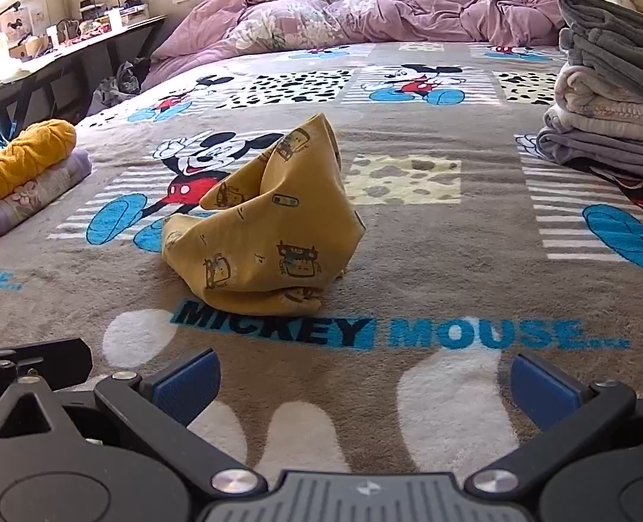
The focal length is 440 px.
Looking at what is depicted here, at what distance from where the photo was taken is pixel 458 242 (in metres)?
0.409

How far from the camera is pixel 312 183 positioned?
317 mm

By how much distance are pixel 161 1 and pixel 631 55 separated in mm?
2085

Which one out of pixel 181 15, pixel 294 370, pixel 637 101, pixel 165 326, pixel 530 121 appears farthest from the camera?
pixel 181 15

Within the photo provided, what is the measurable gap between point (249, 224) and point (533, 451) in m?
0.292

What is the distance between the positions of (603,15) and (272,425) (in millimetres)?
590

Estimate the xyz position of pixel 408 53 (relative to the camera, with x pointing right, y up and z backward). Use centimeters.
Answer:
(24.4, 60.6, -118.0)

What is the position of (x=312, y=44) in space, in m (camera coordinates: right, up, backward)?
(-0.045, 0.758, -1.438)

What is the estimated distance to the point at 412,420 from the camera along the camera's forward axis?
0.881 ft

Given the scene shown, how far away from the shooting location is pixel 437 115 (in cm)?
69.7

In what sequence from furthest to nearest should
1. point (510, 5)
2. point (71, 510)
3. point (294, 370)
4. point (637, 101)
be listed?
point (510, 5), point (637, 101), point (294, 370), point (71, 510)

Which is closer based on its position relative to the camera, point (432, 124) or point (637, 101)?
point (637, 101)

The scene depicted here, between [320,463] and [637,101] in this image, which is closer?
[320,463]

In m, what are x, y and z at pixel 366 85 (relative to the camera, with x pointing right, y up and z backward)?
(0.092, 0.382, -0.914)

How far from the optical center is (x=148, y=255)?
1.492 feet

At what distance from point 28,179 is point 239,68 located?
835 millimetres

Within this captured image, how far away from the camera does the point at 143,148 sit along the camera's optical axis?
75.8cm

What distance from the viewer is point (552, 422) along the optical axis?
0.310 feet

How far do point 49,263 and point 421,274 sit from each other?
433mm

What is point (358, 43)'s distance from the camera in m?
1.385

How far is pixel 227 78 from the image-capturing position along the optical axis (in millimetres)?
1164

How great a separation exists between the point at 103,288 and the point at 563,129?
587 mm

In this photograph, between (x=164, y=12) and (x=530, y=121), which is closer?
(x=530, y=121)
